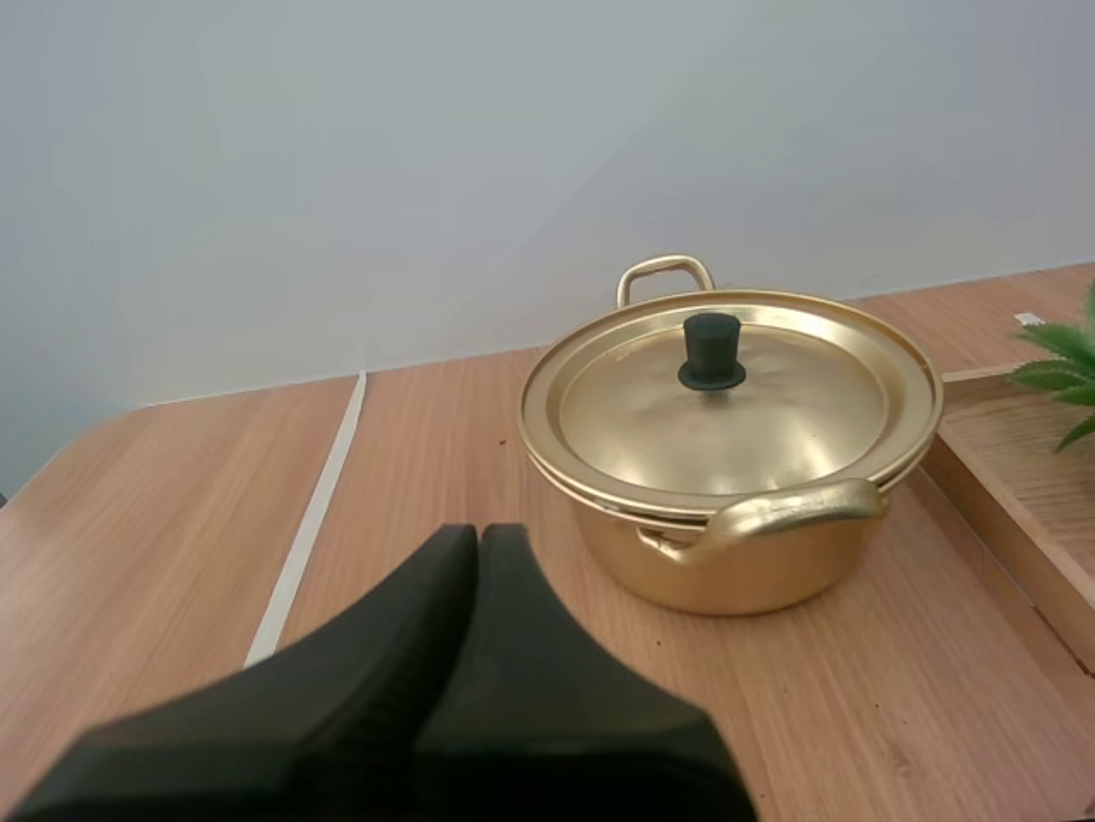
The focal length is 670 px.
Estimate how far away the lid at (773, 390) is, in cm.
27.4
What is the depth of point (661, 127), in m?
0.419
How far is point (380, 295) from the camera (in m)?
0.472
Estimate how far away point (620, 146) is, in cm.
42.4
